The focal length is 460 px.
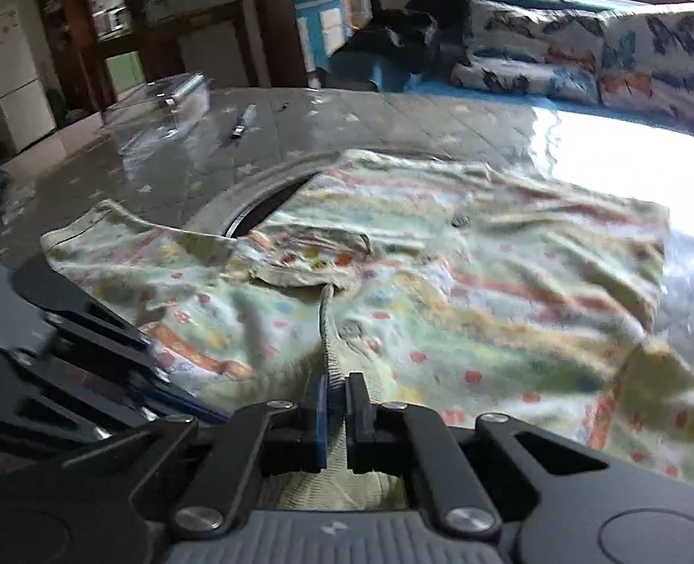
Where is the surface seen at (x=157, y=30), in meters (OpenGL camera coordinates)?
(-1.115, 1.489, -2.262)

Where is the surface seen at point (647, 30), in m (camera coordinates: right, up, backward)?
(1.149, 0.945, -1.275)

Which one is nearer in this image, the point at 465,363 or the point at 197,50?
the point at 465,363

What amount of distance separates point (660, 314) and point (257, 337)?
0.263m

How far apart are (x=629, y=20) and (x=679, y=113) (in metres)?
0.402

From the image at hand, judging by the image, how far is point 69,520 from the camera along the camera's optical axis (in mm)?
49

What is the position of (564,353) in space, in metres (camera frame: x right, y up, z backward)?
(0.120, -0.039, -0.232)

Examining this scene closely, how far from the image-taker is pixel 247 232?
1.310 ft

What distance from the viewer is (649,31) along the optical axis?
4.172ft

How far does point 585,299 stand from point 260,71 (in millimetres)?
2862

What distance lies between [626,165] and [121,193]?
579mm

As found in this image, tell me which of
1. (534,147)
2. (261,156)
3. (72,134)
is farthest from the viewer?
(72,134)

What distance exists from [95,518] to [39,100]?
483.5 centimetres

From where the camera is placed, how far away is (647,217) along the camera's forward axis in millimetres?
326

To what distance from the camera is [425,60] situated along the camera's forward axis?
149.7 centimetres

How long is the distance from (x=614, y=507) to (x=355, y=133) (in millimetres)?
533

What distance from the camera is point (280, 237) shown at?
0.374 meters

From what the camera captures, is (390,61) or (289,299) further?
(390,61)

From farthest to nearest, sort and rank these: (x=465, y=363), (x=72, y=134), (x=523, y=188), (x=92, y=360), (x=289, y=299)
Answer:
(x=72, y=134) → (x=523, y=188) → (x=289, y=299) → (x=465, y=363) → (x=92, y=360)

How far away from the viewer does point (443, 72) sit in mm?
1716

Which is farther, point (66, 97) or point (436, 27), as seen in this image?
point (66, 97)

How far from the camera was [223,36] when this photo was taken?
2598 millimetres

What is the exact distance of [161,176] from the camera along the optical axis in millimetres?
529
